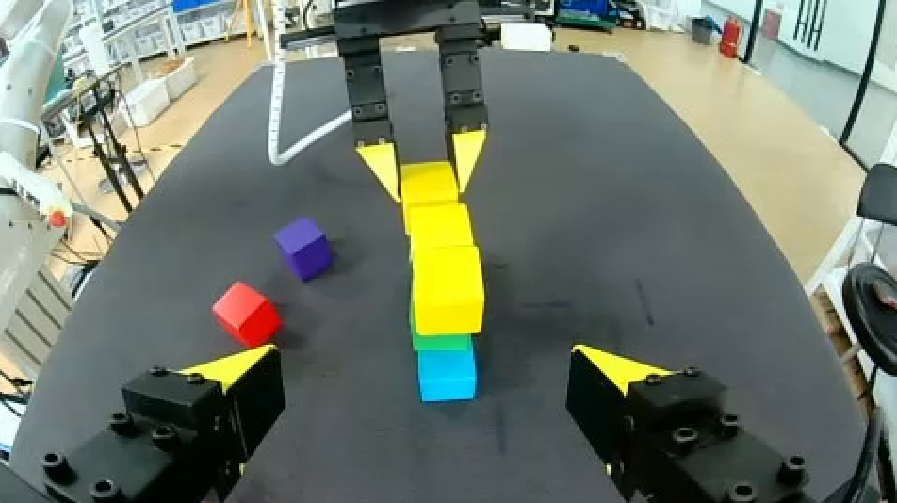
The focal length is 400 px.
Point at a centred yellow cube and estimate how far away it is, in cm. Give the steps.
Pixel: (447, 287)
Opposite edges: (448, 247), (448, 334)
Span in the image = 334 − 247 = 87 px
Physical span ≈ 4.0 cm
Depth = focal length × physical span ÷ span in the image = 400 × 4.0 ÷ 87 = 18.4 cm
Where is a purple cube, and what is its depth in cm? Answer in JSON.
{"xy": [300, 240], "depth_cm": 27.7}
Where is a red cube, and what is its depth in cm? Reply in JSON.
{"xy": [245, 311], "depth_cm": 22.9}
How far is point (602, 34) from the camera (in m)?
3.224
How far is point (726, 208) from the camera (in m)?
0.330
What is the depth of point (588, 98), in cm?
50.7
